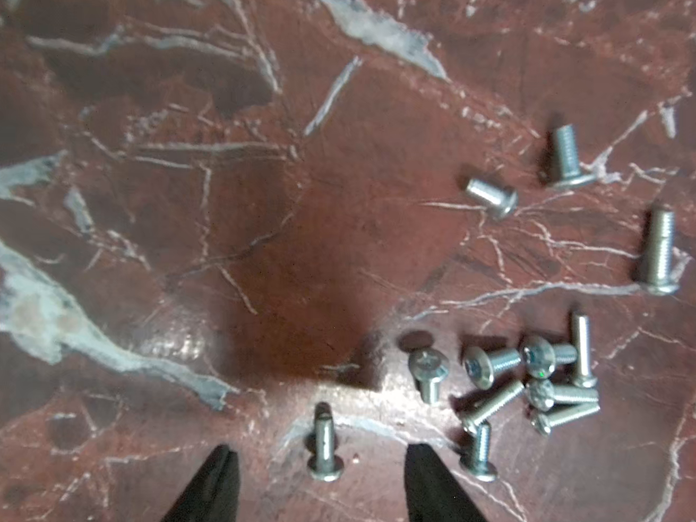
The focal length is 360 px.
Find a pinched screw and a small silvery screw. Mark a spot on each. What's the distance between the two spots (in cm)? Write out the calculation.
Pinched screw: at (542, 354), depth: about 10.8 cm
Small silvery screw: at (571, 177), depth: about 9.5 cm
Offset in the image plane: about 4.7 cm
Depth offset = 10.8 - 9.5 = 1.3 cm
Total distance = sqrt(offset in the image plane^2 + depth offset^2) = sqrt(4.7^2 + 1.3^2) = 4.9 cm
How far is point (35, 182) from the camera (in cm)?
8.9
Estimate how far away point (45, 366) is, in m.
0.10
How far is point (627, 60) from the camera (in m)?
0.10
